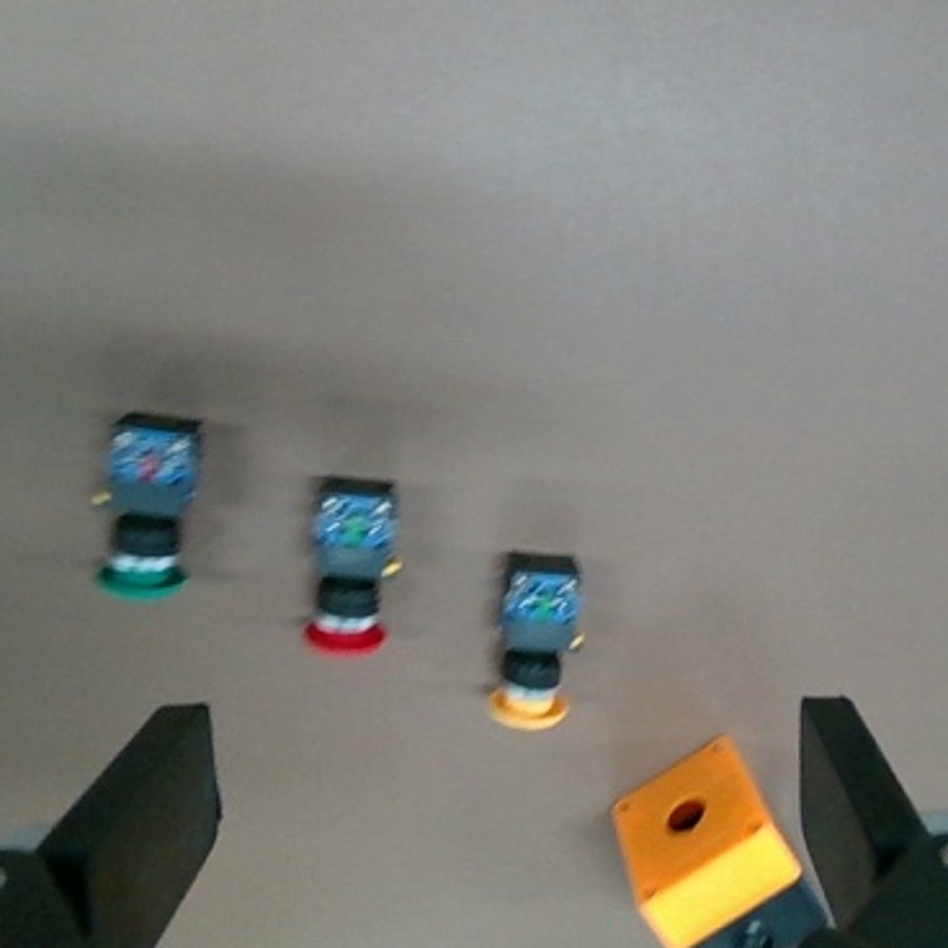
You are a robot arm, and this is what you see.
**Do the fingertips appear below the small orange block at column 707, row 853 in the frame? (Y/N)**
N

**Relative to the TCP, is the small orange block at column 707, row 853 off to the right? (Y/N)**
Y

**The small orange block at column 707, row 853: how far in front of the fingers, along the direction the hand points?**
27.0 cm

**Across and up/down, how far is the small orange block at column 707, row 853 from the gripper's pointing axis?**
7.5 cm right and 20.3 cm down

